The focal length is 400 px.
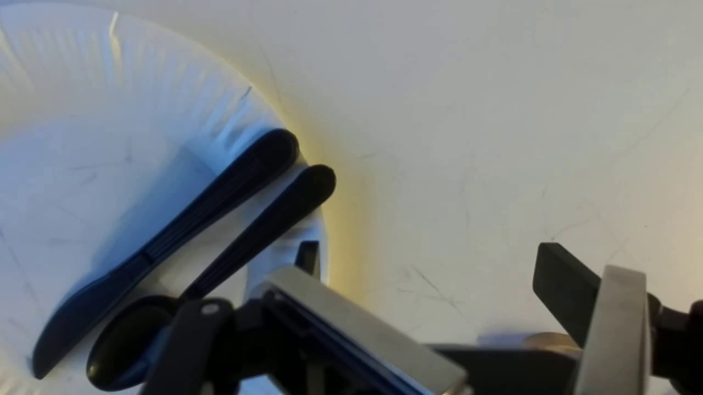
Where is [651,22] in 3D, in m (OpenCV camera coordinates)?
(0.139, -0.082, 0.188)

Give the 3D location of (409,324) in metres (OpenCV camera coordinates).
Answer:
(0.031, 0.068, 0.219)

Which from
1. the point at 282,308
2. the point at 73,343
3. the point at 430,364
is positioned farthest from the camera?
the point at 73,343

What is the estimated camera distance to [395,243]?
0.209 m

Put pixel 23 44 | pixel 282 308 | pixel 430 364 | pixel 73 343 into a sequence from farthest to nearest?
pixel 73 343, pixel 23 44, pixel 282 308, pixel 430 364

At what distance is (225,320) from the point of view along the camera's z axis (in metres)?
0.100

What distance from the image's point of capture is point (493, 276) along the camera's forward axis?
8.44 inches

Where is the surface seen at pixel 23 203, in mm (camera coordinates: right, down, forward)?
(-159, 2, 195)

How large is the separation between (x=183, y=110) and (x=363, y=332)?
145mm

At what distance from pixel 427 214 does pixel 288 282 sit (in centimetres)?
10.6

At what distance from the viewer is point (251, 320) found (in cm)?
10.9

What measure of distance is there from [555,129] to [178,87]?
180mm

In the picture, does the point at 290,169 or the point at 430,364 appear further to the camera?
the point at 290,169

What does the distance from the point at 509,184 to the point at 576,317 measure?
0.084 m

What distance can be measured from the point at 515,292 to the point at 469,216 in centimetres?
5.1

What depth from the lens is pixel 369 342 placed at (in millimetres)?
86

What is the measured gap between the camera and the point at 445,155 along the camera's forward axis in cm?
19.9

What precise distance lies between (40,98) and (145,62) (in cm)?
5.1

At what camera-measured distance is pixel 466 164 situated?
0.657 ft

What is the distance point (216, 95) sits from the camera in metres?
0.184

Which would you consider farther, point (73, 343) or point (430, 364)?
point (73, 343)

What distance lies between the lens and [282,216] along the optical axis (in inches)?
7.21

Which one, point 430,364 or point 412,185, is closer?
point 430,364
